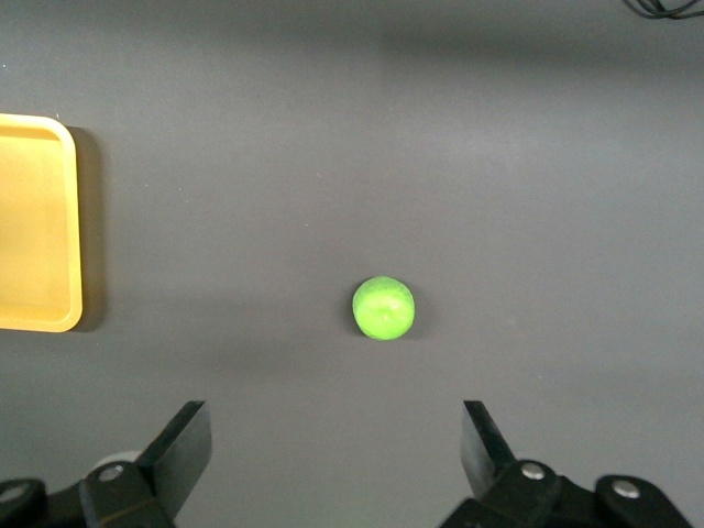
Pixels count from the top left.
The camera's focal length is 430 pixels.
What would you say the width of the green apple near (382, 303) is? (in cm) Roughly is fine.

Around 7 cm across.

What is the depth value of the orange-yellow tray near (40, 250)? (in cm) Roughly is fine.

The camera is 54 cm from the orange-yellow tray near (40, 250).

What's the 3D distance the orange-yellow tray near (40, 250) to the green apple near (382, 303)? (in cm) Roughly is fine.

Roughly 45 cm.

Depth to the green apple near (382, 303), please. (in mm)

Estimated at 483 mm.

